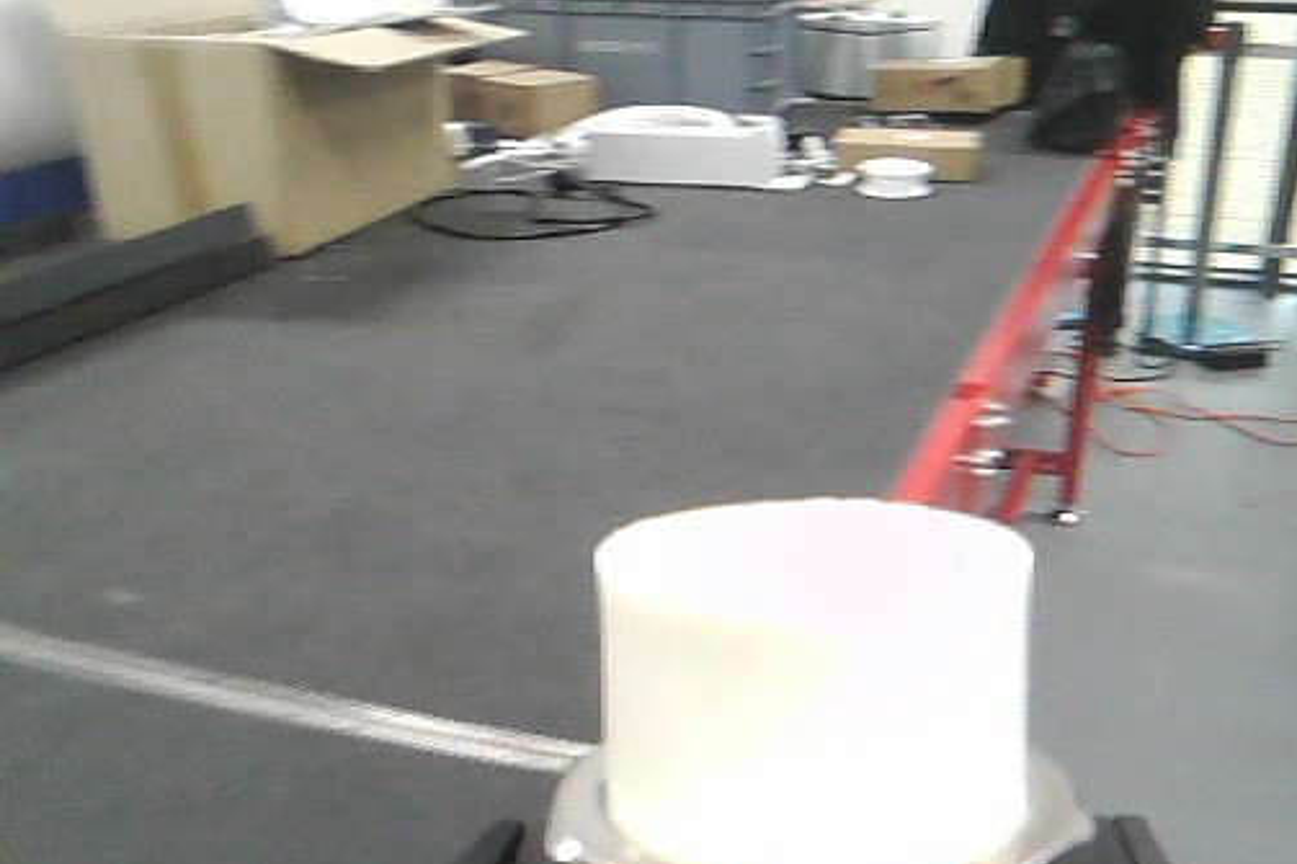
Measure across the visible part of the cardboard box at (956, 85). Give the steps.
True span ≈ 32.4 cm
Edge pixels: (875, 85), (1024, 85)
Span in pixels = 1024 - 875 = 149 px
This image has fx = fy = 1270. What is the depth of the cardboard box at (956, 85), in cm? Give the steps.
Depth = focal length · true span / span in pixels = 1270 · 32.4 / 149 = 276.2 cm
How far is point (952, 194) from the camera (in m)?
2.000
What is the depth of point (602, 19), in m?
2.527
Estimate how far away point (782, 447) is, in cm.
108.3
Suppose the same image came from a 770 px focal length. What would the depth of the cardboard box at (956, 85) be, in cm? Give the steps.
Depth = focal length · true span / span in pixels = 770 · 32.4 / 149 = 167.4 cm
